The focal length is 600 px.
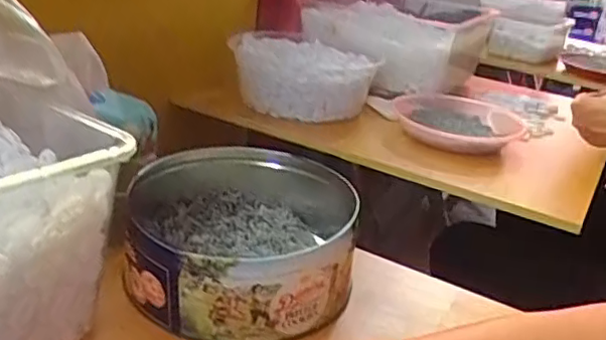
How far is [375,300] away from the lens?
1.640 ft

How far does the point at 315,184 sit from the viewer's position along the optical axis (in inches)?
22.29

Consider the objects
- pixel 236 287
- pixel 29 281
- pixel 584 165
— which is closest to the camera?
pixel 29 281

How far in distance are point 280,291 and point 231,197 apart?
18.5 cm

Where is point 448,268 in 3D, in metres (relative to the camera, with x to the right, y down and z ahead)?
(0.238, 0.161, 0.988)

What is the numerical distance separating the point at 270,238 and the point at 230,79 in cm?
42.1

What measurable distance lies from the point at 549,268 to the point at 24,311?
0.80 m

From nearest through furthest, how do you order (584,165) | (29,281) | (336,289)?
(29,281)
(336,289)
(584,165)

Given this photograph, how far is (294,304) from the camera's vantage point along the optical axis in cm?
42.6

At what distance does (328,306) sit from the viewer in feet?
1.48

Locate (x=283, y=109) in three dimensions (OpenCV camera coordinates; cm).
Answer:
(-2.9, -8.9, 88.5)

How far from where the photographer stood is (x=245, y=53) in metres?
0.91

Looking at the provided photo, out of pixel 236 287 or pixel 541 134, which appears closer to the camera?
pixel 236 287

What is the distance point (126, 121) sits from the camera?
2.106 ft

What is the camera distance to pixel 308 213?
0.59 meters

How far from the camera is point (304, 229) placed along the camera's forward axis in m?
0.57

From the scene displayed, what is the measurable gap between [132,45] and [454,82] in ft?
2.19

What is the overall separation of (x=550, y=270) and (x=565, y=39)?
0.84 m

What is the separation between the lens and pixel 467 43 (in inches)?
57.59

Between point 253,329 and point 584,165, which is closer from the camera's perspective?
point 253,329

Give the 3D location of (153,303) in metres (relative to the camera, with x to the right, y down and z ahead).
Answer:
(-0.107, 0.096, 0.433)

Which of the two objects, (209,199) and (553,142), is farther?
(553,142)

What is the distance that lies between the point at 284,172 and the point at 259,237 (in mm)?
73
